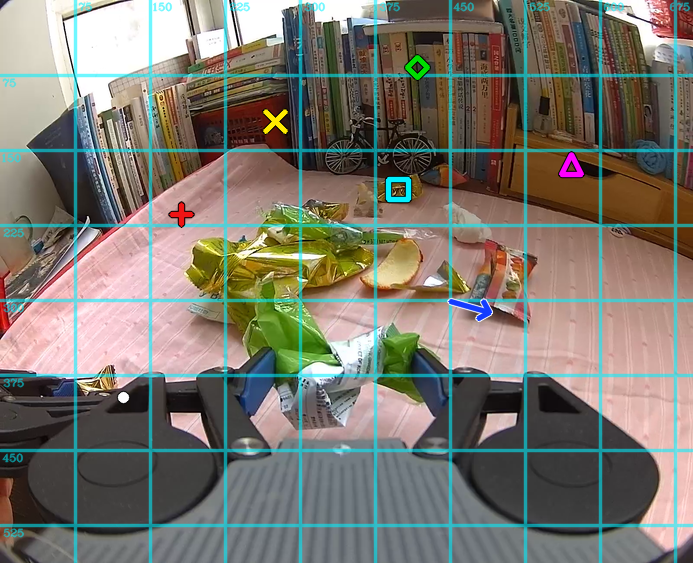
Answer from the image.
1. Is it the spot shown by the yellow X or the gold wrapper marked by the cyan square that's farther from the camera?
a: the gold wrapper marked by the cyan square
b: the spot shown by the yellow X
b: the spot shown by the yellow X
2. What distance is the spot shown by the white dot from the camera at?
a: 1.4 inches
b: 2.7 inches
b: 2.7 inches
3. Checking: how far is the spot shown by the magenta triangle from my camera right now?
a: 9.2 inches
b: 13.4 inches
b: 13.4 inches
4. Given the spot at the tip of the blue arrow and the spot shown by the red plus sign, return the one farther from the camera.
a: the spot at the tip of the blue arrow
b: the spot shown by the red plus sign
b: the spot shown by the red plus sign
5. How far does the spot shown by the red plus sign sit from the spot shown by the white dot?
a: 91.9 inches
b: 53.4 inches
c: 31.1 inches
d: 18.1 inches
d: 18.1 inches
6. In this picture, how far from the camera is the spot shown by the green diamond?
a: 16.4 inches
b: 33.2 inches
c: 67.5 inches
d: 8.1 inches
a: 16.4 inches
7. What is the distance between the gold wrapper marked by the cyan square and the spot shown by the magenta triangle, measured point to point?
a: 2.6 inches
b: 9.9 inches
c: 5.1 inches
b: 9.9 inches
